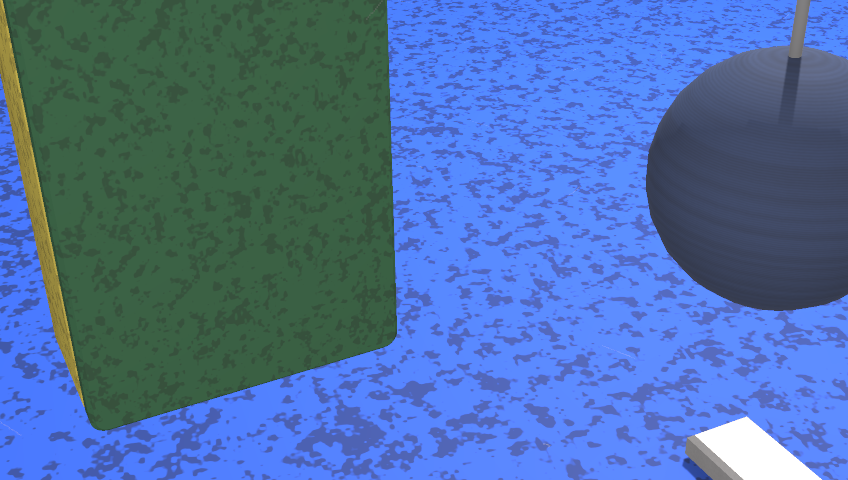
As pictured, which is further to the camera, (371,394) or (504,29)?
(504,29)

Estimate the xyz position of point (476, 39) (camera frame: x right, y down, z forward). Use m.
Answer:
(0.041, -0.157, 0.892)

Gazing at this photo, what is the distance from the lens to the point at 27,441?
0.467m

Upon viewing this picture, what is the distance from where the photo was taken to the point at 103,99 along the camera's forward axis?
0.652ft

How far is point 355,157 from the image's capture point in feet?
0.748

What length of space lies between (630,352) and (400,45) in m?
0.430

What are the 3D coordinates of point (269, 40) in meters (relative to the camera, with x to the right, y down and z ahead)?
(-0.028, -0.037, 0.208)

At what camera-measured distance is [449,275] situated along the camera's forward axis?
1.902 ft

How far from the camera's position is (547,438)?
0.466 meters

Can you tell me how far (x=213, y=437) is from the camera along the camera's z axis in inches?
18.44

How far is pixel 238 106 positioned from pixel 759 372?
0.356 m

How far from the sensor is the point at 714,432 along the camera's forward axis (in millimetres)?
450

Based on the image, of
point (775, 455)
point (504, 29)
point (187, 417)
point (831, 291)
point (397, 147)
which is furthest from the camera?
point (504, 29)

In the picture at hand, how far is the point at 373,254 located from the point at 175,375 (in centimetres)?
4.8

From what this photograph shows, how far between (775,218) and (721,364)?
264 millimetres

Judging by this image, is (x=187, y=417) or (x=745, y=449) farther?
(x=187, y=417)

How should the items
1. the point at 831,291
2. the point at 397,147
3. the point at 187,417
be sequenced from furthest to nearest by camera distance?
the point at 397,147 → the point at 187,417 → the point at 831,291

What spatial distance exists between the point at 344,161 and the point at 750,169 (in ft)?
0.315

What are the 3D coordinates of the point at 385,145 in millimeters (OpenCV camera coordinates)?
(-8, -19, 230)

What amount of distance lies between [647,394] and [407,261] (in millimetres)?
156

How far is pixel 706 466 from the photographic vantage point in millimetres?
443

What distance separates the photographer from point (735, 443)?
0.444m

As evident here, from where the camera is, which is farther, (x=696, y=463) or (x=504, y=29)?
(x=504, y=29)
